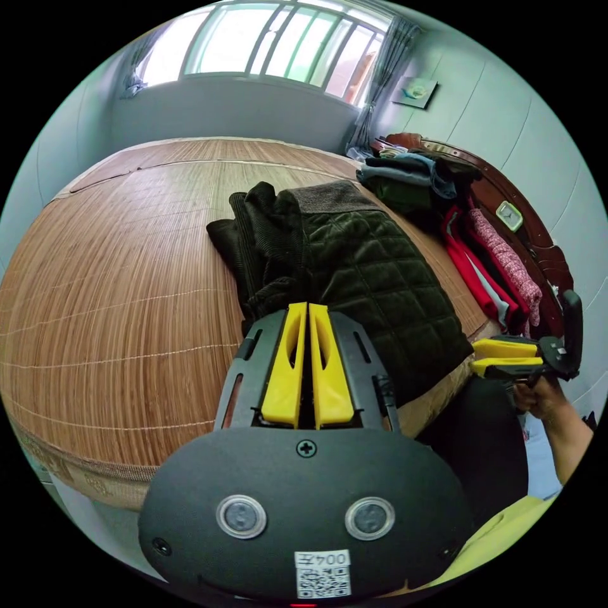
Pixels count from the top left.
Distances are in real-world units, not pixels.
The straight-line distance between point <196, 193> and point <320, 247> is 18.5 inches.
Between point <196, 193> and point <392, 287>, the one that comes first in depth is point <392, 287>.
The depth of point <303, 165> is 35.7 inches.
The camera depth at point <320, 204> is 15.4 inches.
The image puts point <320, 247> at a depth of 12.3 inches.
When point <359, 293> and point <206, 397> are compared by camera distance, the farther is point <359, 293>.
